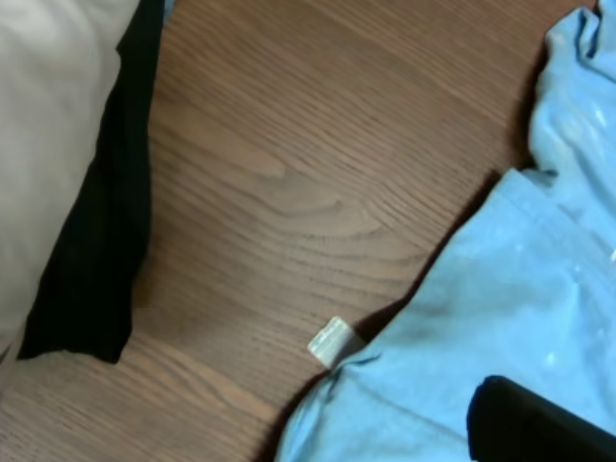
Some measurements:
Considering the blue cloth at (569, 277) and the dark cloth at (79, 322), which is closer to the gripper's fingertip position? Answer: dark cloth
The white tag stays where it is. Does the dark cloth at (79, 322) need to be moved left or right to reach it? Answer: right
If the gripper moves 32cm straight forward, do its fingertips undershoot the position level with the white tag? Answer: no
